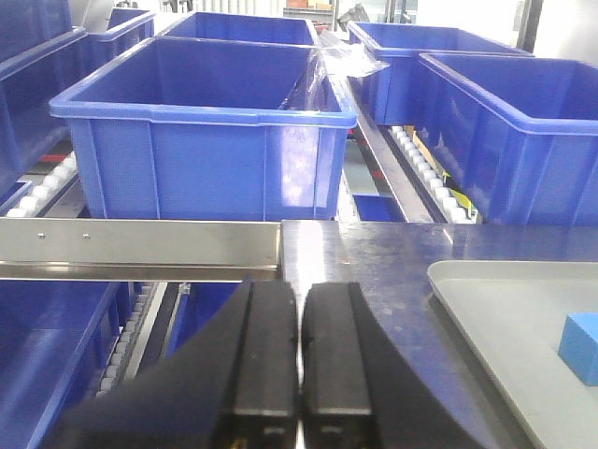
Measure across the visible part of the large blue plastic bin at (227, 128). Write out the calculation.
Physical size ≈ 32.0 cm
Edges: (70, 126), (346, 131)
Size in the image = √((346 − 70)² + (131 − 126)²) = 276 px
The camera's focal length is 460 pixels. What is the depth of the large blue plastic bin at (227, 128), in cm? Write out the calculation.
Depth = focal length × physical size / size in the image = 460 × 32.0 / 276 = 53.3 cm
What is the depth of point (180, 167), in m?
0.565
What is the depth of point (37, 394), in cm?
102.7
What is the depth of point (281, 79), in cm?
93.2
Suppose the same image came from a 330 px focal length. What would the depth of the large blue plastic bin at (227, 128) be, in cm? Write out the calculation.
Depth = focal length × physical size / size in the image = 330 × 32.0 / 276 = 38.3 cm
